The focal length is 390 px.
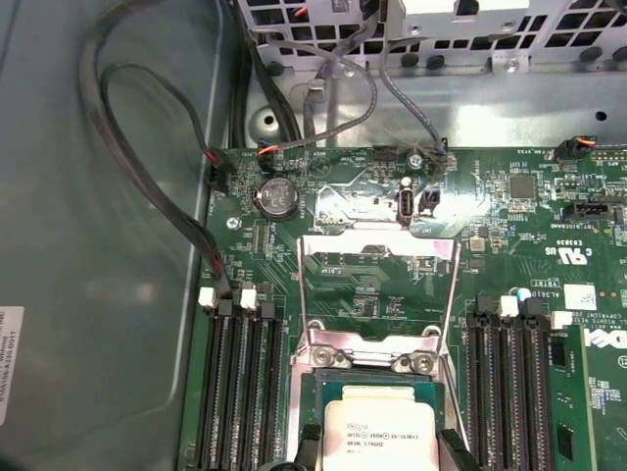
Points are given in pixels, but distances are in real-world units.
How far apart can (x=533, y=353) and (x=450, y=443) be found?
0.064m

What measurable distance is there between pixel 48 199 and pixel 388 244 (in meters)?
0.110

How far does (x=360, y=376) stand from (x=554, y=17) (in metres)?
0.200

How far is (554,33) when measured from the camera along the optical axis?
8.05 inches

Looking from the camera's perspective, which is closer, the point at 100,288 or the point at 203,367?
the point at 100,288

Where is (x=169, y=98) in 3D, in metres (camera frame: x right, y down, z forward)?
(-0.065, -0.064, 0.174)

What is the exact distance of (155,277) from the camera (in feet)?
0.551

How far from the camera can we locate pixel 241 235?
0.206 metres

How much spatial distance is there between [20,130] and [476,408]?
194 mm

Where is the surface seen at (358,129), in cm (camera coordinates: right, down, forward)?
(2.6, -6.5, 22.5)

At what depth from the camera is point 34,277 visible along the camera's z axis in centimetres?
10.5

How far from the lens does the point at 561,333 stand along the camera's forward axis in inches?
6.26

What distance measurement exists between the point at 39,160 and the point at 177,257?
0.088 metres

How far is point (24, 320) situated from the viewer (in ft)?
0.335

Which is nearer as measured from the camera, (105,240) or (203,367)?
(105,240)

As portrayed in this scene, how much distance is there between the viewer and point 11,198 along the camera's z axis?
0.097 metres

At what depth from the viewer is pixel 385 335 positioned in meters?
0.185

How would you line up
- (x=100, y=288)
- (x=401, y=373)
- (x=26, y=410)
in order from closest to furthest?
1. (x=26, y=410)
2. (x=100, y=288)
3. (x=401, y=373)

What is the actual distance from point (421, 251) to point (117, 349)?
0.119m

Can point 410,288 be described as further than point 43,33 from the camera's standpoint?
Yes

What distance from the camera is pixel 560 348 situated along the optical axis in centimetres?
15.8

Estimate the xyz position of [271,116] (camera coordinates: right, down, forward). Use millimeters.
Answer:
(-26, -76, 237)

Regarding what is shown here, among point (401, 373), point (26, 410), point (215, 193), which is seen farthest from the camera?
point (215, 193)
